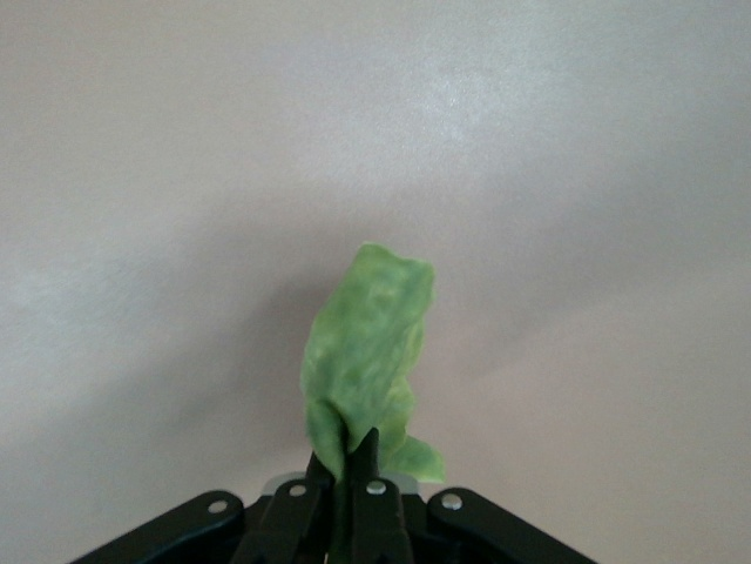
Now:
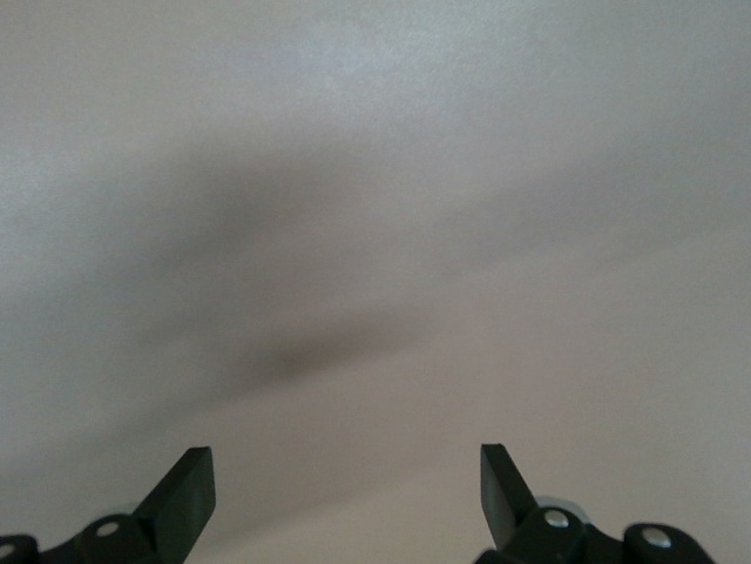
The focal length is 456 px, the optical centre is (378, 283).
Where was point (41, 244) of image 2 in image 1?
[177, 330]
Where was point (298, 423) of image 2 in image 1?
hidden
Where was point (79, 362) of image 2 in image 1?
[211, 448]
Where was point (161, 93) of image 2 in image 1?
[290, 168]
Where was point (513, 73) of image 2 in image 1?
[643, 103]
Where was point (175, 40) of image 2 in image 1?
[302, 117]
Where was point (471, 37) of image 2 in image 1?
[595, 73]
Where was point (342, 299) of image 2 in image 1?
[479, 358]
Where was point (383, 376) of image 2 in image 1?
[527, 439]
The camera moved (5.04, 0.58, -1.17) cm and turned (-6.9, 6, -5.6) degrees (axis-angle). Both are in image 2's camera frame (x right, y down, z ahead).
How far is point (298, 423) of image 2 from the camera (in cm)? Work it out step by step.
Match in image 1: hidden, so can't triangulate
Estimated depth ≈ 31.2 cm
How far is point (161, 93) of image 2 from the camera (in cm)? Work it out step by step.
Match in image 1: (290, 168)
Lens distortion: small
With the camera's turn undone = (290, 168) rotated by (6.9, -6, 5.6) degrees = (250, 92)
Shift in x = 250 − 161 = 89 px
Pixels from centre = 250 − 378 = -128 px
Depth = (focal length × move right − pixels from centre × move ahead) ÷ shift = (456 × 5.04 − (-128) × (-1.17)) ÷ 89 = (2298.24 − 149.76) ÷ 89 = 2148.48 ÷ 89 = 24.1 cm
